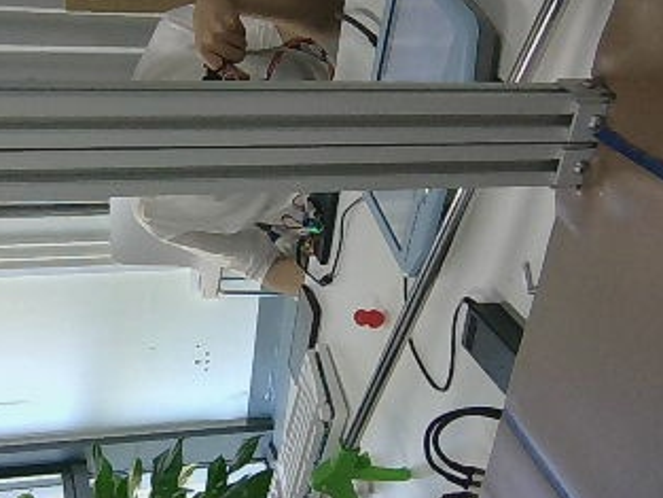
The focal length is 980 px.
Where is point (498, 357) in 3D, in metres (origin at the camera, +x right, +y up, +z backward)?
(0.145, -0.094, -0.872)

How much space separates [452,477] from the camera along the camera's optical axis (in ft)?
2.989

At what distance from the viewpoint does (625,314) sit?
0.624 meters

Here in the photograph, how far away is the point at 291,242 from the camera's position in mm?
1809

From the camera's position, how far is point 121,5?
289.0 centimetres

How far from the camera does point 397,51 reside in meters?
1.047

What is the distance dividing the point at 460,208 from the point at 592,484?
29.6cm

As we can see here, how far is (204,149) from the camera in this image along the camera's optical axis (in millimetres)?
556

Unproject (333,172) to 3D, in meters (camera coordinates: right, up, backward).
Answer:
(0.001, 0.045, -0.588)

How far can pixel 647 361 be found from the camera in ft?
1.995

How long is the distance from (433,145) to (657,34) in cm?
14.0

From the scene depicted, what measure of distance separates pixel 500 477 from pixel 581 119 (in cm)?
30.8

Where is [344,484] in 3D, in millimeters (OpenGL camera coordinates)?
(14, -265, -1106)

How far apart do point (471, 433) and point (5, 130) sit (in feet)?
1.917

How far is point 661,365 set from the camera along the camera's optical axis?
595 millimetres

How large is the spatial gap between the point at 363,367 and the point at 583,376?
59.8 cm

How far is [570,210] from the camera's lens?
0.672m
